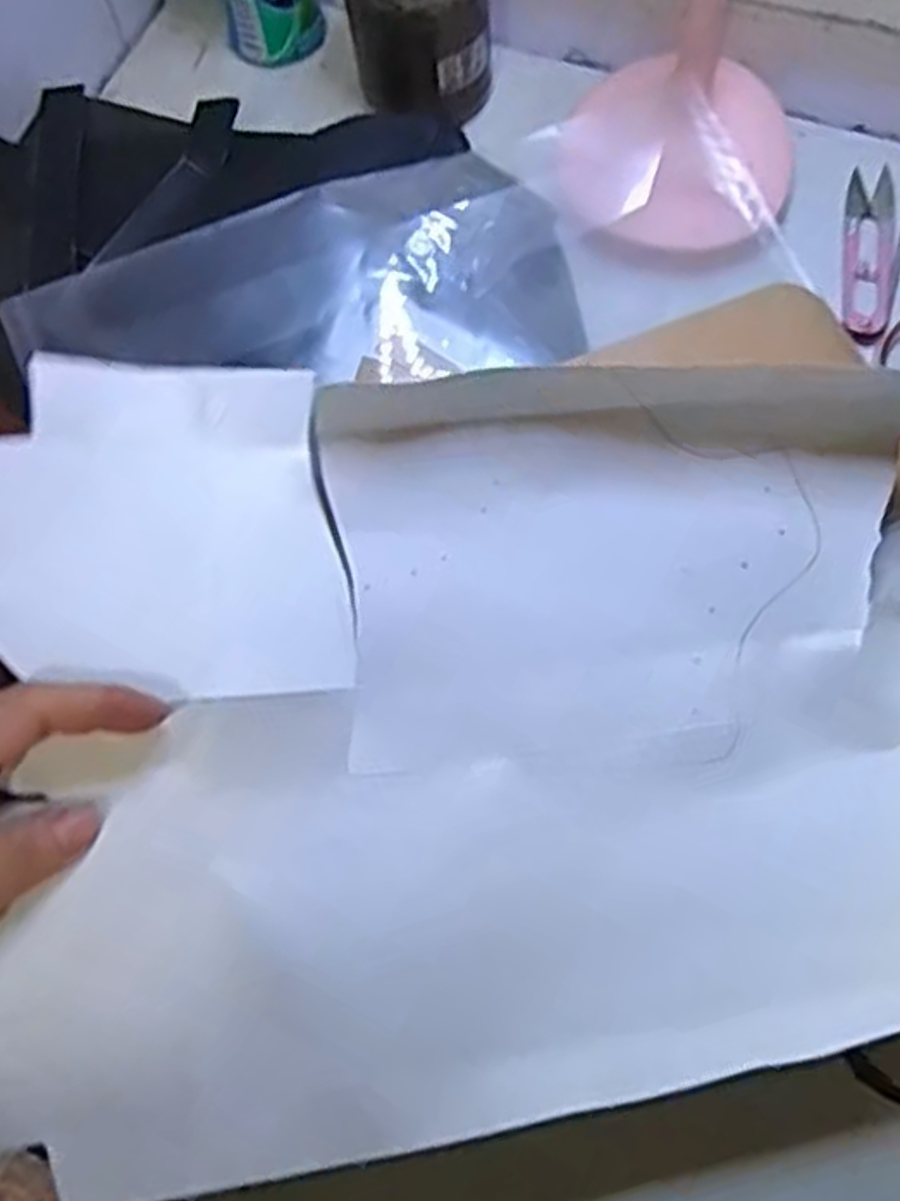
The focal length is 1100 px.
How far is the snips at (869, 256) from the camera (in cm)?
50.3
